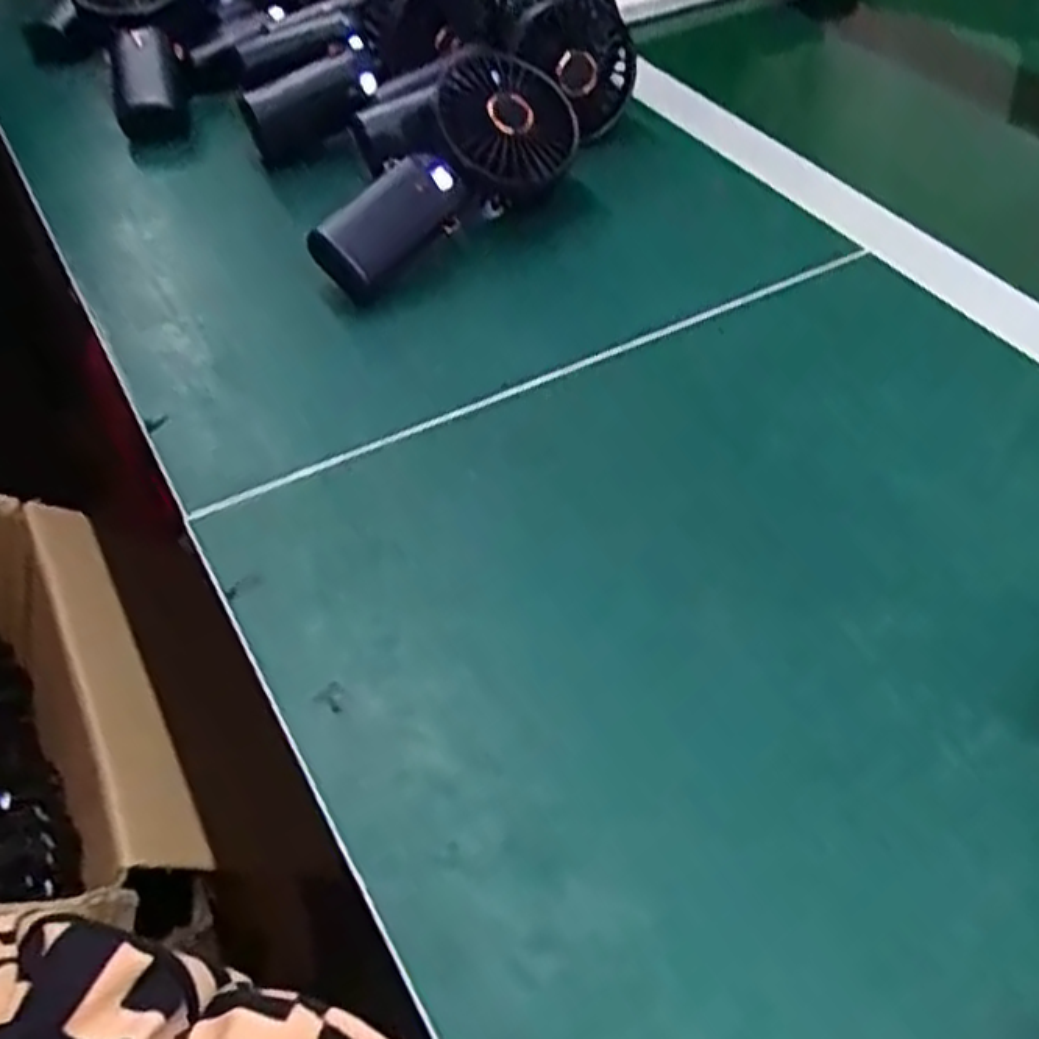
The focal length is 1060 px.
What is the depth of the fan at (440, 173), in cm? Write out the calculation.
Endpoints: (306, 243), (561, 87)
Actual size ≈ 19.4 cm
Size in pixels = sqrt((561 - 306)^2 + (243 - 87)^2) = 299 px
Distance from the camera = focal length * actual size / size in pixels = 1060 * 19.4 / 299 = 68.8 cm
